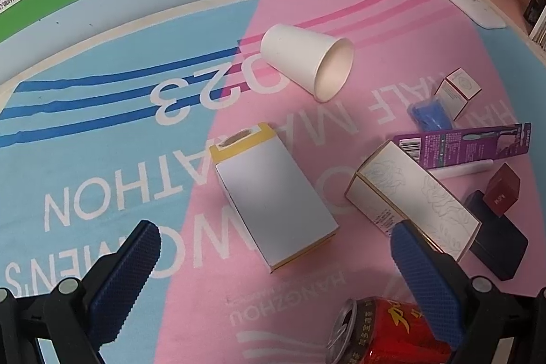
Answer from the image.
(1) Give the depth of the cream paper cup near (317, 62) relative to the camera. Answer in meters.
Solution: It's roughly 0.259 m from the lens.
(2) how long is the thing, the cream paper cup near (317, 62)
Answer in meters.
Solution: 0.103 m end to end.
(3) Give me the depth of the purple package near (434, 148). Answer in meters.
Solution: Somewhere near 0.258 m.
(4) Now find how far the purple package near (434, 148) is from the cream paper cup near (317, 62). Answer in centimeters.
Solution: Roughly 14.5 cm in a straight line.
